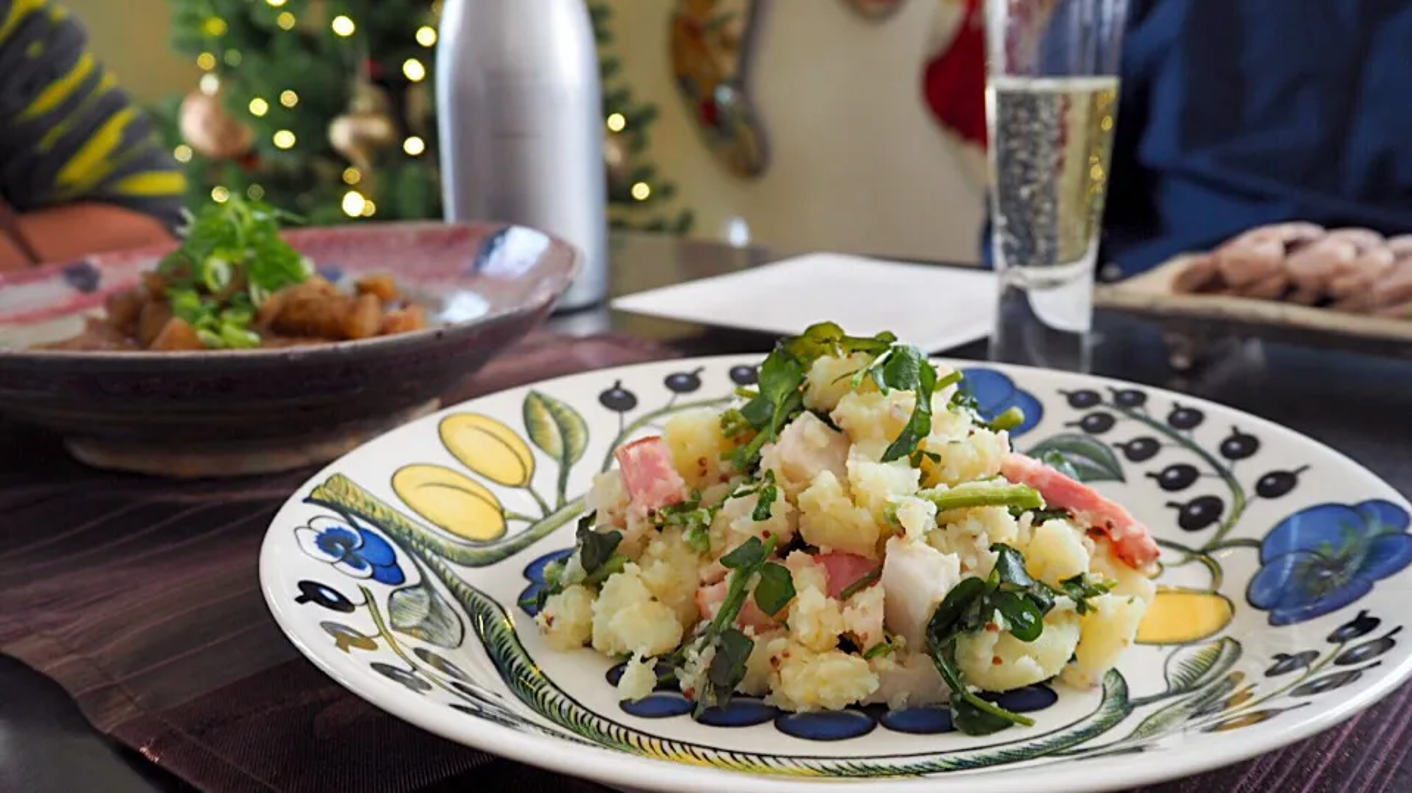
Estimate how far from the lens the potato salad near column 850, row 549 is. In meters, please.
about 0.39 m

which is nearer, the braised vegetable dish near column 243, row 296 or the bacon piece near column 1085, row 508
the bacon piece

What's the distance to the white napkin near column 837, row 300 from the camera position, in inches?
about 30 in

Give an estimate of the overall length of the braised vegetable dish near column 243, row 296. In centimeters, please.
about 12 cm

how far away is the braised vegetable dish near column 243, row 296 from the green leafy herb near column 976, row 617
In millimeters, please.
about 303 mm

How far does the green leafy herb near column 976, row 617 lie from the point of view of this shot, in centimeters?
about 37 cm

